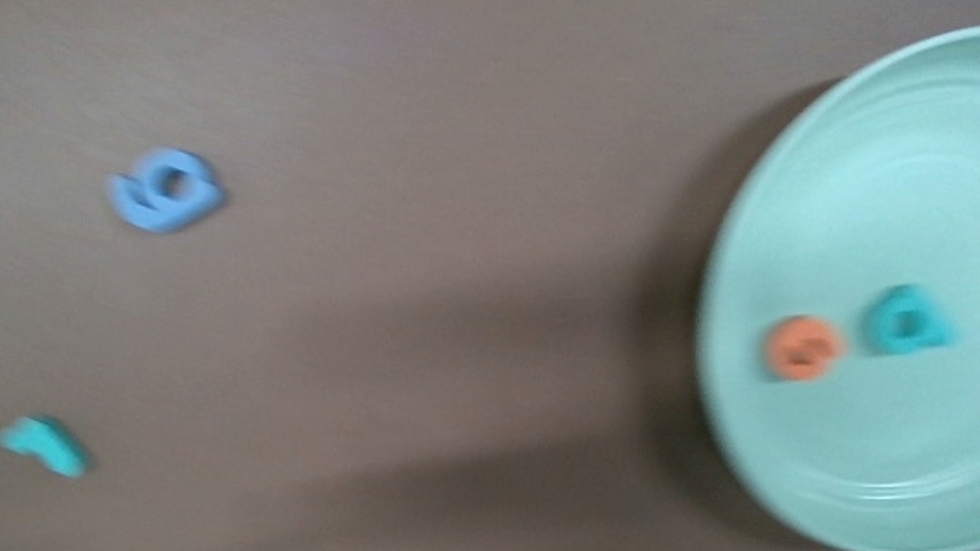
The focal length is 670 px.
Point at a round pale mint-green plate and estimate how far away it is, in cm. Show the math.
Pixel: (859, 207)
Opposite edges: (838, 85), (838, 546)
Apparent size = 546 - 85 = 461 px
Actual size ≈ 17.5 cm
Depth = focal length · actual size / apparent size = 670 · 17.5 / 461 = 25.4 cm
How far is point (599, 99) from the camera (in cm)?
24.8
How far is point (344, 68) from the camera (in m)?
0.241
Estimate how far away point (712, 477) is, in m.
0.284
